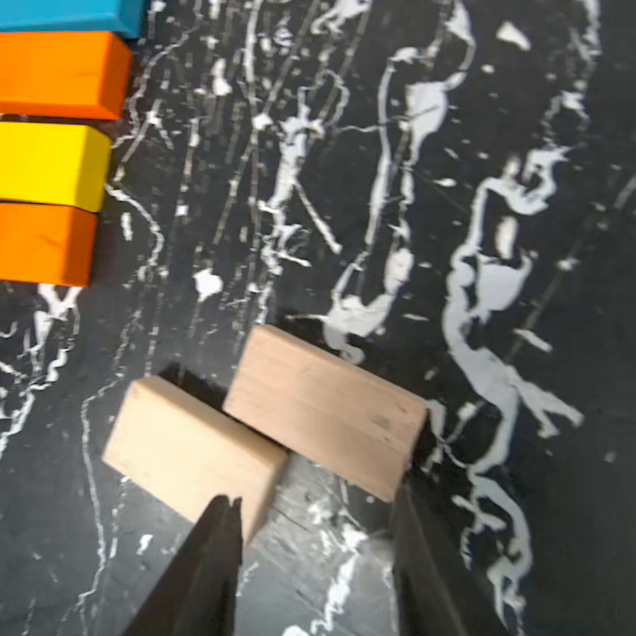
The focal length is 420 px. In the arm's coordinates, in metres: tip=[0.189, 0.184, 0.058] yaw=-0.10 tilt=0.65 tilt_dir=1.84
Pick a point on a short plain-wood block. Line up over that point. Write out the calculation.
Short plain-wood block: at (332, 412)
Going straight down, the gripper lands at: (349, 470)
Error right in the picture ~ -0.006 m
Error up in the picture ~ 0.016 m
Picture right, in the arm's axes = (cos(yaw), sin(yaw)) = (cos(-0.10), sin(-0.10)) = (0.995, -0.100)
Picture up, in the arm's axes = (-sin(yaw), cos(yaw)) = (0.100, 0.995)
Move = error right * picture right + error up * picture up = -0.006 * (0.995, -0.100) + 0.016 * (0.100, 0.995) = (-0.004, 0.017) m
New position = tip + move = (0.189, 0.184) + (-0.004, 0.017) = (0.185, 0.201) m
Length of the move = sqrt((-0.004)**2 + 0.017**2) = 0.017 m
Lined up to begin with (within 0.02 m)? 0.017 < 0.02, so yes
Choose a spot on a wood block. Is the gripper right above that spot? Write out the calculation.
Wood block: at (186, 451)
Going straight down, the gripper lands at: (349, 470)
Error right in the picture ~ -0.054 m
Error up in the picture ~ 0.002 m
Picture right, in the arm's axes = (cos(yaw), sin(yaw)) = (cos(-0.10), sin(-0.10)) = (0.995, -0.100)
Picture up, in the arm's axes = (-sin(yaw), cos(yaw)) = (0.100, 0.995)
Move = error right * picture right + error up * picture up = -0.054 * (0.995, -0.100) + 0.002 * (0.100, 0.995) = (-0.054, 0.007) m
New position = tip + move = (0.189, 0.184) + (-0.054, 0.007) = (0.135, 0.191) m
Length of the move = sqrt((-0.054)**2 + 0.007**2) = 0.054 m
Lined up (within 0.02 m)? 0.054 >= 0.02, so no
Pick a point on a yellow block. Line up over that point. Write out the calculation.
Yellow block: at (30, 162)
Going straight down, the gripper lands at: (349, 470)
Error right in the picture ~ -0.129 m
Error up in the picture ~ 0.100 m
Picture right, in the arm's axes = (cos(yaw), sin(yaw)) = (cos(-0.10), sin(-0.10)) = (0.995, -0.100)
Picture up, in the arm's axes = (-sin(yaw), cos(yaw)) = (0.100, 0.995)
Move = error right * picture right + error up * picture up = -0.129 * (0.995, -0.100) + 0.100 * (0.100, 0.995) = (-0.118, 0.112) m
New position = tip + move = (0.189, 0.184) + (-0.118, 0.112) = (0.071, 0.296) m
Length of the move = sqrt((-0.118)**2 + 0.112**2) = 0.163 m
Lined up to begin with (within 0.02 m)? 0.163 >= 0.02, so no
